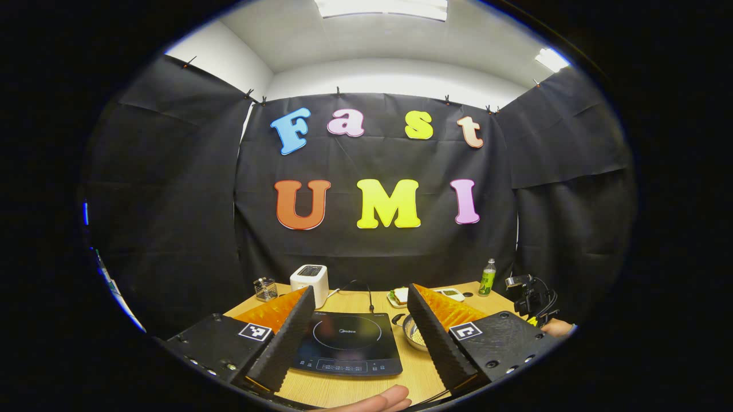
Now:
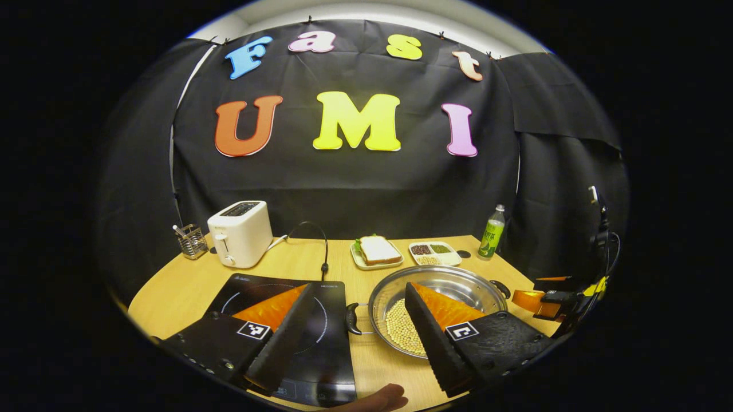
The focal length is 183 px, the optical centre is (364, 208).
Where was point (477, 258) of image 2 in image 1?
[478, 296]
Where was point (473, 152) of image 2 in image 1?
[476, 219]
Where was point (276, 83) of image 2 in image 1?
[323, 167]
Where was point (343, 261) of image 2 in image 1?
[383, 303]
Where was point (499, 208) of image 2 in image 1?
[490, 261]
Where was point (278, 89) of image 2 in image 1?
[325, 173]
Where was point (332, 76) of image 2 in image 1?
[367, 163]
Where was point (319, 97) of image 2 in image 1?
[359, 184]
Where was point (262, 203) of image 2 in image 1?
[324, 267]
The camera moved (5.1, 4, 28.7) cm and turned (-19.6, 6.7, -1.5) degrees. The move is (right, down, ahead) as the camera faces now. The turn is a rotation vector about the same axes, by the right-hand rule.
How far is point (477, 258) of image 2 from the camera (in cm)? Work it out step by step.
Match in image 1: (478, 296)
Lens distortion: too large to triangulate
Depth ≈ 50.8 cm
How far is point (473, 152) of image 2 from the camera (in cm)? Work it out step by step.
Match in image 1: (476, 219)
Lens distortion: too large to triangulate
Depth ≈ 73.2 cm
